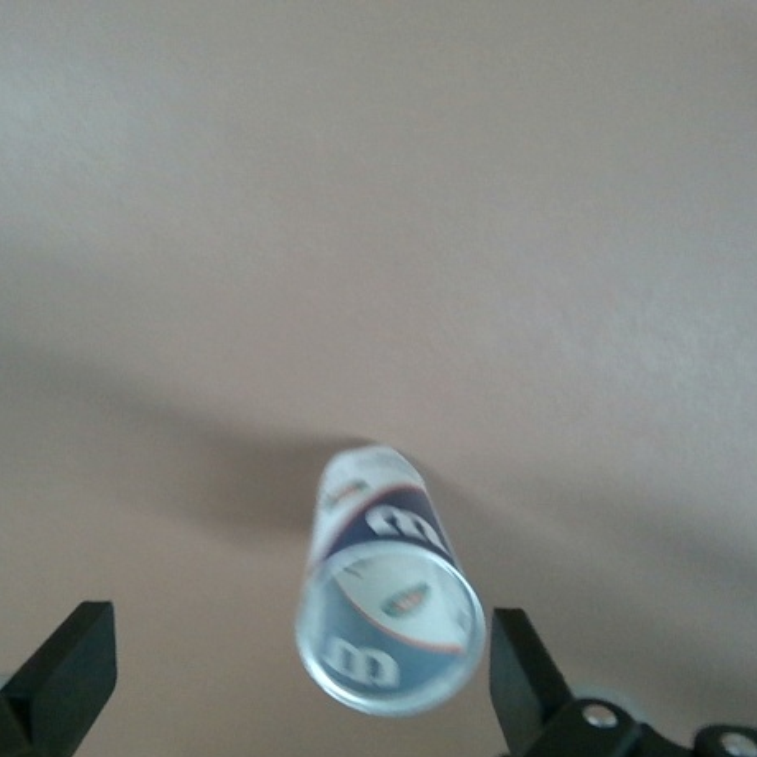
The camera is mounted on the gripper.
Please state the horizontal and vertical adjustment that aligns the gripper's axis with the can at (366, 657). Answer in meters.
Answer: right by 0.021, down by 0.072
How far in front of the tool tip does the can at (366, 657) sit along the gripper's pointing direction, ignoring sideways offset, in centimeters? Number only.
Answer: 13.4
